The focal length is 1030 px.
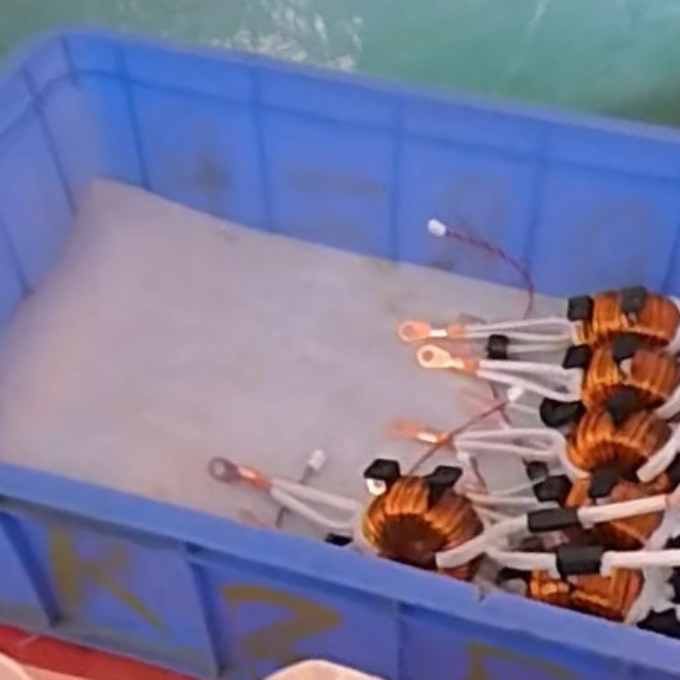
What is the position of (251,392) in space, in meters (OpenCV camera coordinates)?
(-0.069, 0.040, 0.835)

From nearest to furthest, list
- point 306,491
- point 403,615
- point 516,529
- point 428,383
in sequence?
point 403,615 → point 516,529 → point 306,491 → point 428,383

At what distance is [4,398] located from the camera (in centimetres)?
81.8

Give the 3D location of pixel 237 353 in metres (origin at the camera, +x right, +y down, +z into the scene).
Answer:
(-0.083, 0.010, 0.861)

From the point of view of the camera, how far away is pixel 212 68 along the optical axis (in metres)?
0.82

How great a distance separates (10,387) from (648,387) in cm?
48.2

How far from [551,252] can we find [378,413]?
0.20m

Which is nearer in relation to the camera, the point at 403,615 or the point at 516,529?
the point at 403,615

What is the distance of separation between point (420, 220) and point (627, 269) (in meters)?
0.18

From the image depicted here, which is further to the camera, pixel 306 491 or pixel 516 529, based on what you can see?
pixel 306 491

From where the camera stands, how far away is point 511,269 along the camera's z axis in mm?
876

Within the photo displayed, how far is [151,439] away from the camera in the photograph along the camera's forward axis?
2.643 ft

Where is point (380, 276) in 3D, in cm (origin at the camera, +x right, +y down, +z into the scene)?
(3.6, -5.7, 90.2)

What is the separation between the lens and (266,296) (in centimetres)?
89.3

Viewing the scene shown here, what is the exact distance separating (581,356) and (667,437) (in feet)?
0.30

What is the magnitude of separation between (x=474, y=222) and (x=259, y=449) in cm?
25.5

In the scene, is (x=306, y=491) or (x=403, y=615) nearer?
(x=403, y=615)

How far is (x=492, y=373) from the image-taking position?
816 millimetres

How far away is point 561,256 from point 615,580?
31.7 centimetres

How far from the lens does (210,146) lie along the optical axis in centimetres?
87.6

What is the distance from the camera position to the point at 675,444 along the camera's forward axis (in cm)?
68.1

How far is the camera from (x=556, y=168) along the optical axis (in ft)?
2.55

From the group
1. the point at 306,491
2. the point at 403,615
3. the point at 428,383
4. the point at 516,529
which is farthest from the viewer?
the point at 428,383
